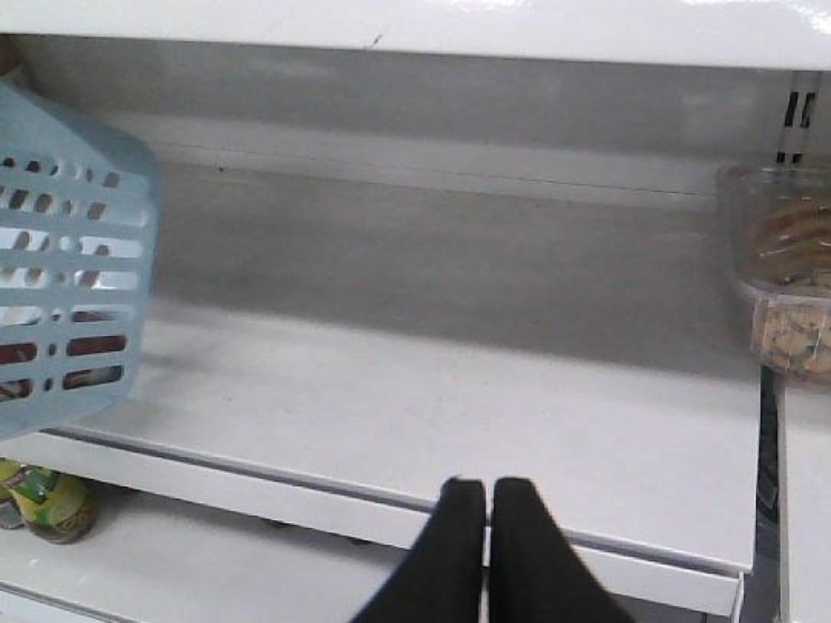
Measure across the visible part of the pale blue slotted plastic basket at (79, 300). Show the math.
Physical size ≈ 18.0 cm
Endpoints: (79, 115), (79, 416)
Apparent size = 416 - 115 = 301 px
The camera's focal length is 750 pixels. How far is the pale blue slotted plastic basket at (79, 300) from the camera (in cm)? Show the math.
Distance from the camera = focal length * physical size / apparent size = 750 * 18.0 / 301 = 44.9 cm
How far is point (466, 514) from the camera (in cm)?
10.1
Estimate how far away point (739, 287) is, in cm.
44.6
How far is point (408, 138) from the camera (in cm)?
69.3
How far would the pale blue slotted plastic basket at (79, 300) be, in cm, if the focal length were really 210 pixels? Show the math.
Distance from the camera = focal length * physical size / apparent size = 210 * 18.0 / 301 = 12.6 cm
